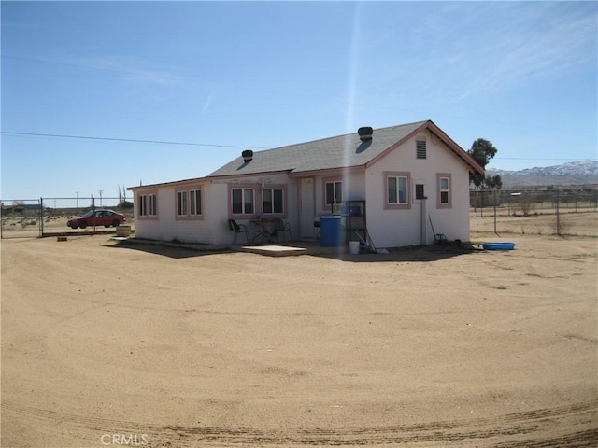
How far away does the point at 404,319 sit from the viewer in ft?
26.8

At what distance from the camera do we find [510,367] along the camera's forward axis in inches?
234

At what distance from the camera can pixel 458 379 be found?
18.2 feet

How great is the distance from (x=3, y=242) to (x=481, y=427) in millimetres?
28220

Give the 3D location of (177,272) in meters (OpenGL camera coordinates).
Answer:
(-3.18, -1.25, -13.84)

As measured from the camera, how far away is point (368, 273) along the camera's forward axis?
13383mm

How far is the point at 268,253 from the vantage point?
1702 cm

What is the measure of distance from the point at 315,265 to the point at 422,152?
28.1 ft

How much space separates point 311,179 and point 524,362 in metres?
16.2

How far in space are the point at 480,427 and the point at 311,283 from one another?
24.3 feet

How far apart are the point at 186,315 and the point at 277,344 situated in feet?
7.65

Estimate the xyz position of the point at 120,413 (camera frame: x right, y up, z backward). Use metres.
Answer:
(-1.60, -1.69, -4.75)

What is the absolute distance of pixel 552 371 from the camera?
5.78 meters

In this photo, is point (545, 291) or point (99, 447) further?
point (545, 291)

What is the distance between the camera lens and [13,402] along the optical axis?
16.4 ft

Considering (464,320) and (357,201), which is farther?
(357,201)

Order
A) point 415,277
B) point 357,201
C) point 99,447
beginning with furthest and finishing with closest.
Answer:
point 357,201 > point 415,277 > point 99,447

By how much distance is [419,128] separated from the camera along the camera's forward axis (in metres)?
20.3

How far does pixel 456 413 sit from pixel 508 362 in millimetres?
1724

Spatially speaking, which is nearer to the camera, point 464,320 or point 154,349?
point 154,349

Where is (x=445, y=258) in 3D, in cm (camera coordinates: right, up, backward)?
(471, -110, -1708)

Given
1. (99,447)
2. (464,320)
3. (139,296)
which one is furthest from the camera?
(139,296)

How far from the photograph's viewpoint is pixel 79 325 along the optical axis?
8.03m
